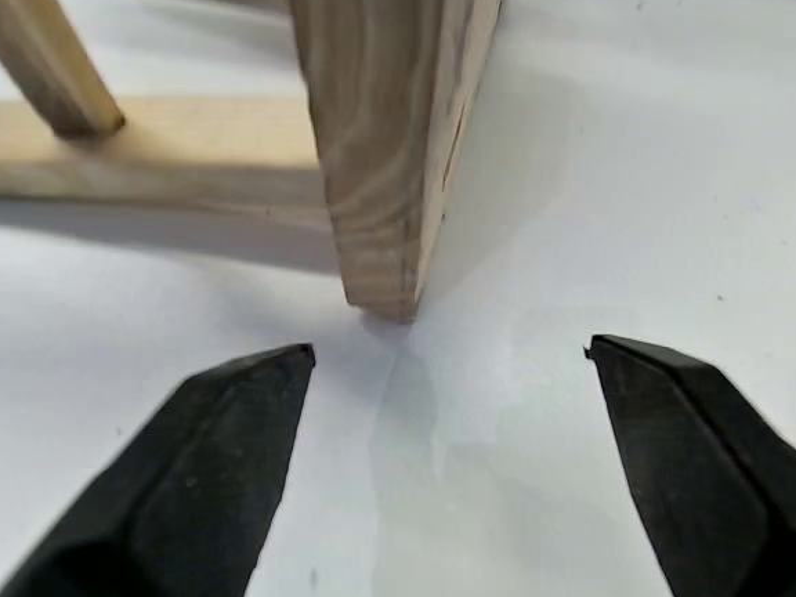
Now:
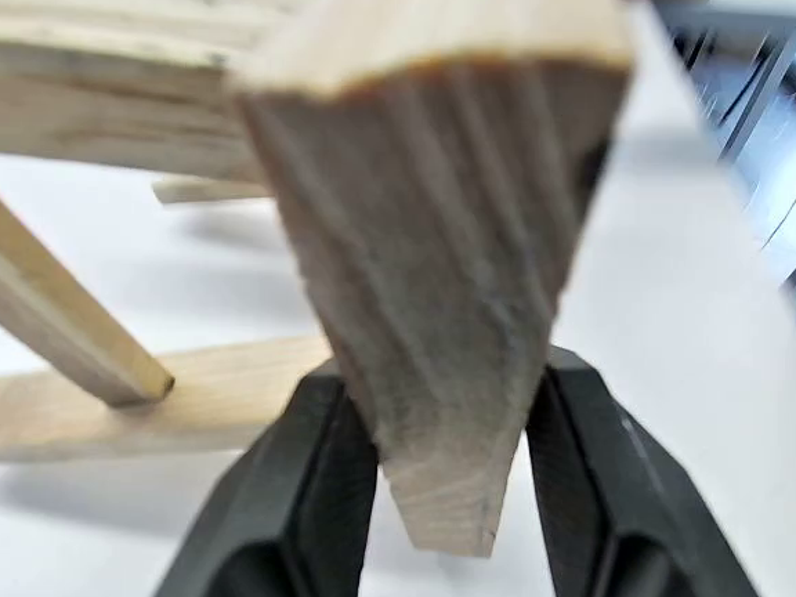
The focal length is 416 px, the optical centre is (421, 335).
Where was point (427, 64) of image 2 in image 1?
out of view
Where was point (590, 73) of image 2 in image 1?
out of view
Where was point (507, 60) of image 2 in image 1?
out of view
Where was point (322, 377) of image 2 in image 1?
on the gripper
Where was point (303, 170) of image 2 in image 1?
moved
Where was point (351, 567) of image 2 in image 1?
on the gripper
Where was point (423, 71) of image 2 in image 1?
out of view
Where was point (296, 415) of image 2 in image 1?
on the gripper
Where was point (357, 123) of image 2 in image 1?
out of view
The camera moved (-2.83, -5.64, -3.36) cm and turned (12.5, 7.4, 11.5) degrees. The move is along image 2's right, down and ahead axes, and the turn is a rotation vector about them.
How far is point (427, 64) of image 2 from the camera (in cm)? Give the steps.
In image 1: out of view, so can't triangulate
Estimated depth ≈ 3.5 cm
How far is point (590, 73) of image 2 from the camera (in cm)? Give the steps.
In image 1: out of view, so can't triangulate
Estimated depth ≈ 3.6 cm
